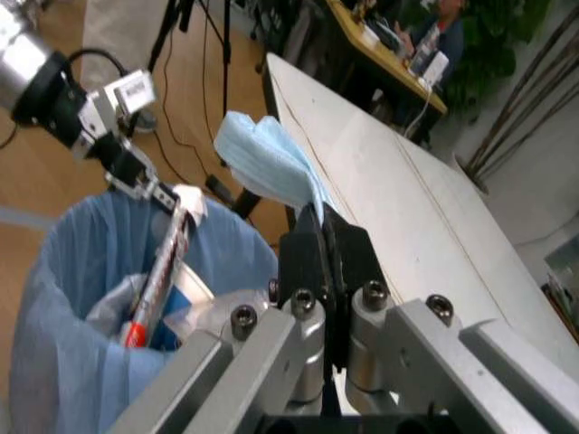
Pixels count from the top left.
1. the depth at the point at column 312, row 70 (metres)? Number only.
2.23
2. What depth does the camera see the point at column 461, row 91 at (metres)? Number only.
2.38
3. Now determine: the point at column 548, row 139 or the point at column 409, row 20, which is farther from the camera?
point at column 409, row 20
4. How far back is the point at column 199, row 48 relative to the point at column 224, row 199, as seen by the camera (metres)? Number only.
0.67
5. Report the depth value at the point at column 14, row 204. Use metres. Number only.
0.94
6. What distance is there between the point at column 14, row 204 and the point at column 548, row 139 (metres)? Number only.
3.06
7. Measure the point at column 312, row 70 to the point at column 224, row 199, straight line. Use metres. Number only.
1.20
